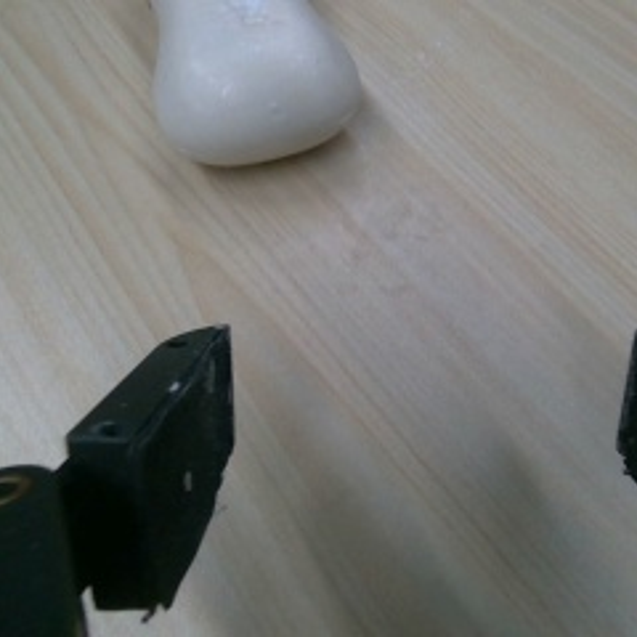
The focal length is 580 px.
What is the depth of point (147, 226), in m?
0.149
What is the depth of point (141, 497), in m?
0.065
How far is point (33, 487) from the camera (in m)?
0.061
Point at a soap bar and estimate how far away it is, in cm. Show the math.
Pixel: (253, 80)
Edges: (155, 83), (359, 83)
Apparent span = 359 − 155 = 204 px
True span ≈ 4.9 cm
Distance from the camera = focal length × true span / apparent span = 580 × 4.9 / 204 = 13.9 cm
